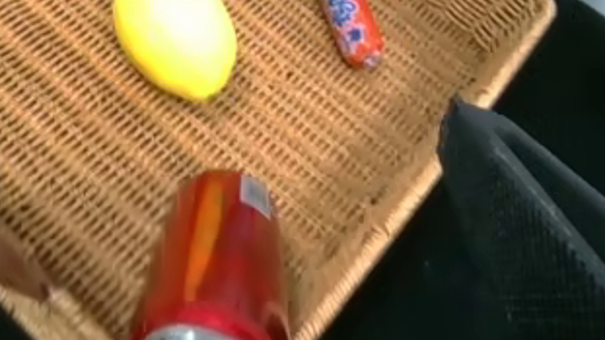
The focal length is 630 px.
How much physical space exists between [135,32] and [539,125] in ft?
1.00

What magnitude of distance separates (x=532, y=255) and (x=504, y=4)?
1.356 feet

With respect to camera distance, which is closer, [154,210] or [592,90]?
[154,210]

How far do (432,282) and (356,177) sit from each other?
75mm

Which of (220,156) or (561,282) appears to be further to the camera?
(220,156)

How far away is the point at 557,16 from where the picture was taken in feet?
1.88

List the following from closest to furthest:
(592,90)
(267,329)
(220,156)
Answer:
(267,329) → (220,156) → (592,90)

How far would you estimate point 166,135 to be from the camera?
36.5 cm

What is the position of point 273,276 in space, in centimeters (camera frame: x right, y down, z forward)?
(-1.2, 4.0, 23.8)

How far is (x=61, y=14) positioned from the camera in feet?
1.23

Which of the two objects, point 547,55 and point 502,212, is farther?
point 547,55

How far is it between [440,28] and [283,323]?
35.4cm

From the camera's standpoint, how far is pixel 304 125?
409mm

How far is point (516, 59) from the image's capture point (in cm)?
41.6

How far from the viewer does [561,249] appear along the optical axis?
95 mm

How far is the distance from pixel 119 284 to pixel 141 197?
5.3 centimetres

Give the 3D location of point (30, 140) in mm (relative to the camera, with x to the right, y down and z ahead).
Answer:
(-151, -16, 329)

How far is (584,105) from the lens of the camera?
0.53 metres

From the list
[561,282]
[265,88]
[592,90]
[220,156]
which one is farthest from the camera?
[592,90]

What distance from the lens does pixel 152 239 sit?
0.33 metres

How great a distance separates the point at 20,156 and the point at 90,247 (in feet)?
0.21

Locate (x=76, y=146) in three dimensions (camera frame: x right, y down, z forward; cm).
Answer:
(-12.7, -1.3, 34.0)

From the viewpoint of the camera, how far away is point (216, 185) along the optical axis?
286 mm
